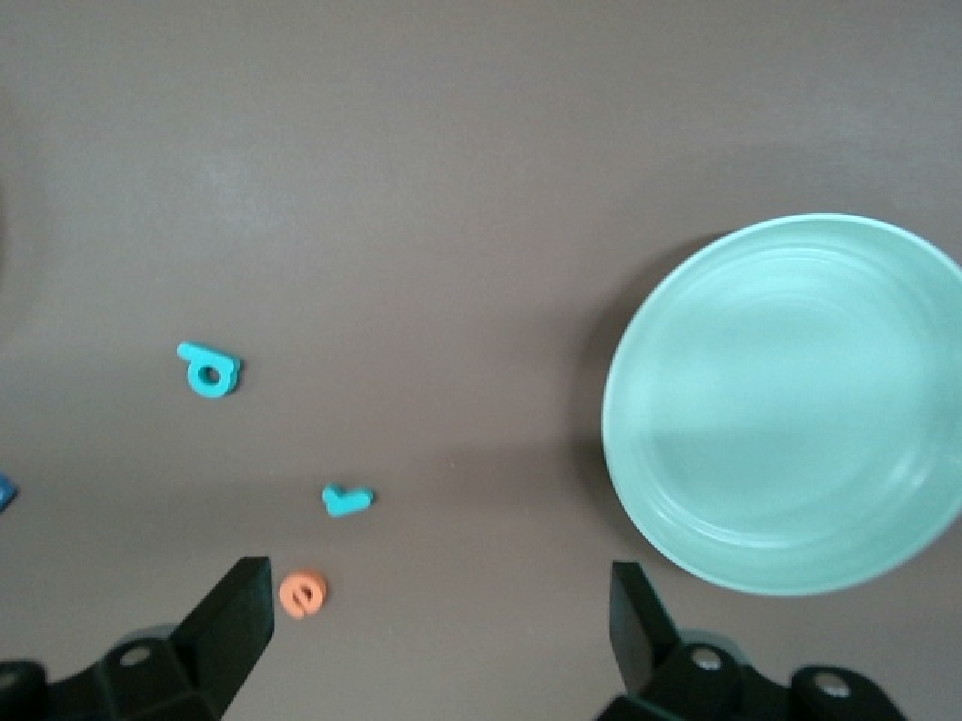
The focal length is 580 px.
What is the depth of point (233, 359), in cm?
31.0
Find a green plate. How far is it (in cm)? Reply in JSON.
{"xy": [782, 406], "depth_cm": 31.0}
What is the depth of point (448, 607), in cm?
34.1
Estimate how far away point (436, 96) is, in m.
0.289
